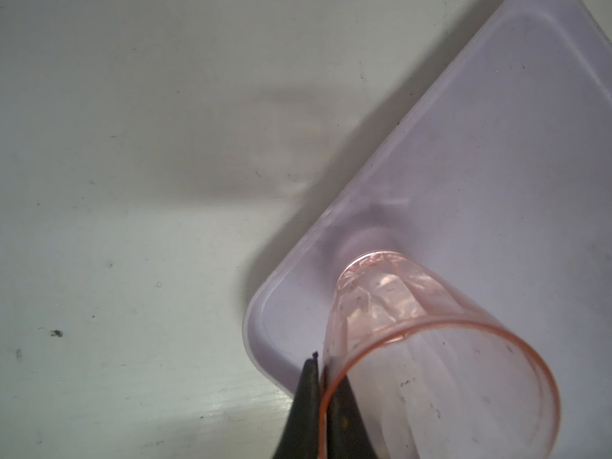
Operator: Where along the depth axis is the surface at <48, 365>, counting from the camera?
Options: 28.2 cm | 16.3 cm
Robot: 16.3 cm
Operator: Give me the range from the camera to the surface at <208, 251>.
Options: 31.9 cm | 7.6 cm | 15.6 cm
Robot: 15.6 cm
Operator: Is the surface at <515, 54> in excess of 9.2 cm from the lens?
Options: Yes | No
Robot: Yes
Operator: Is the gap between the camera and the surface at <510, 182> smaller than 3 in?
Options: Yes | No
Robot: No
